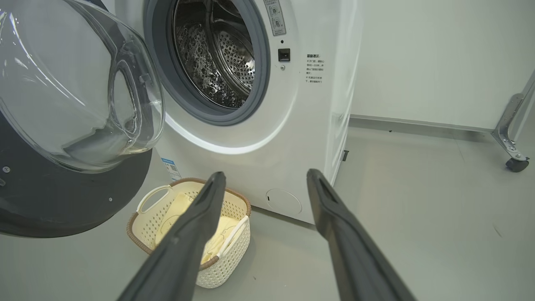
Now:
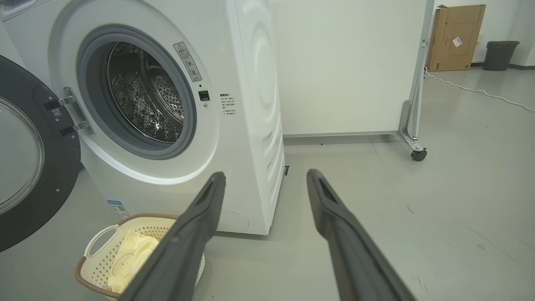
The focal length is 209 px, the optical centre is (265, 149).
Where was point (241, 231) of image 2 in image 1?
[292, 216]
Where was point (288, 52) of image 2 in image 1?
[373, 15]
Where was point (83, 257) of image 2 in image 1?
[136, 213]
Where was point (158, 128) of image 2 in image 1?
[216, 91]
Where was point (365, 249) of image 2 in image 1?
on the gripper
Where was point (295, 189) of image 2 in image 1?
[354, 179]
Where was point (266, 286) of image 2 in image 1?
[315, 283]
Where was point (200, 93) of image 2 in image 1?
[280, 51]
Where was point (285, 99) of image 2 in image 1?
[357, 73]
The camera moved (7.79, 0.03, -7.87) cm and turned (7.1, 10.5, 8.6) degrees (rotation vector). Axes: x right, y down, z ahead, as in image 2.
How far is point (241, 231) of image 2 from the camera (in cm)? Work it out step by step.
Match in image 1: (292, 216)
Lens distortion: small
With the camera's turn undone = (292, 216) rotated by (-7.1, -10.5, -8.6) degrees = (266, 243)
Disparity in x = 266 − 241 = 25 px
Pixels from centre = 266 − 265 = 1 px
Depth = (focal length × move right − pixels from centre × move ahead) ÷ disparity = (209 × 7.79 − 1 × (-7.87)) ÷ 25 = (1628.11 − (-7.87)) ÷ 25 = 1635.98 ÷ 25 = 65.4 cm
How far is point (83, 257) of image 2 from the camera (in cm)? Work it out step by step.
Match in image 1: (136, 213)
Lens distortion: too large to triangulate
Depth by eye ≈ 51.2 cm
